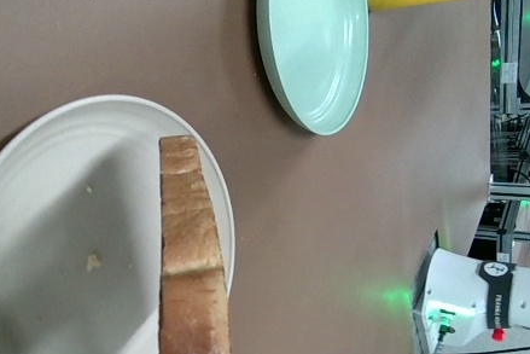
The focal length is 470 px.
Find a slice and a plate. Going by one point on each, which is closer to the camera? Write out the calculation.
Slice: pixel (194, 303), depth ≈ 11.2 cm
Plate: pixel (42, 290), depth ≈ 24.3 cm
Depths: 11.2 < 24.3
Closer to the camera: slice
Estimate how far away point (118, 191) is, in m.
0.28
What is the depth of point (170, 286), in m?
0.12
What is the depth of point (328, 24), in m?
0.47
